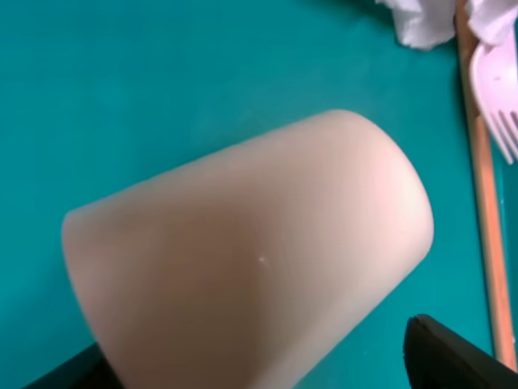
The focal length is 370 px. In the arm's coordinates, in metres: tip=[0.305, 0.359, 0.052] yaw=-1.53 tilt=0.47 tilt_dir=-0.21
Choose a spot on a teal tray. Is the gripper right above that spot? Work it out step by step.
Teal tray: pixel (90, 91)
Going straight down, the gripper lands at: (266, 288)
Gap right in the image ≈ -0.070 m
Gap up in the image ≈ 0.078 m
Image right, in the arm's axes = (cos(yaw), sin(yaw)) = (cos(-1.53), sin(-1.53)) = (0.041, -0.999)
Image up, in the arm's axes = (-sin(yaw), cos(yaw)) = (0.999, 0.041)
Move = gap right × image right + gap up × image up = -0.070 × (0.041, -0.999) + 0.078 × (0.999, 0.041) = (0.075, 0.073) m
New position = tip + move = (0.305, 0.359) + (0.075, 0.073) = (0.380, 0.432) m
Distance to move = √(0.075² + 0.073²) = 0.105 m
Lined up (within 0.02 m)? 0.105 ≥ 0.02, so no
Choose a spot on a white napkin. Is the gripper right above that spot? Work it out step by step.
White napkin: pixel (422, 22)
Going straight down, the gripper lands at: (266, 288)
Gap right in the image ≈ 0.060 m
Gap up in the image ≈ 0.108 m
Image right, in the arm's axes = (cos(yaw), sin(yaw)) = (cos(-1.53), sin(-1.53)) = (0.041, -0.999)
Image up, in the arm's axes = (-sin(yaw), cos(yaw)) = (0.999, 0.041)
Move = gap right × image right + gap up × image up = 0.060 × (0.041, -0.999) + 0.108 × (0.999, 0.041) = (0.110, -0.056) m
New position = tip + move = (0.305, 0.359) + (0.110, -0.056) = (0.415, 0.303) m
Distance to move = √(0.110² + (-0.056)²) = 0.123 m
Lined up (within 0.02 m)? 0.123 ≥ 0.02, so no
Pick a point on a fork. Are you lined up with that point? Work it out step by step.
Fork: pixel (493, 62)
Going straight down, the gripper lands at: (266, 288)
Gap right in the image ≈ 0.091 m
Gap up in the image ≈ 0.093 m
Image right, in the arm's axes = (cos(yaw), sin(yaw)) = (cos(-1.53), sin(-1.53)) = (0.041, -0.999)
Image up, in the arm's axes = (-sin(yaw), cos(yaw)) = (0.999, 0.041)
Move = gap right × image right + gap up × image up = 0.091 × (0.041, -0.999) + 0.093 × (0.999, 0.041) = (0.097, -0.087) m
New position = tip + move = (0.305, 0.359) + (0.097, -0.087) = (0.402, 0.272) m
Distance to move = √(0.097² + (-0.087)²) = 0.130 m
Lined up (within 0.02 m)? 0.130 ≥ 0.02, so no
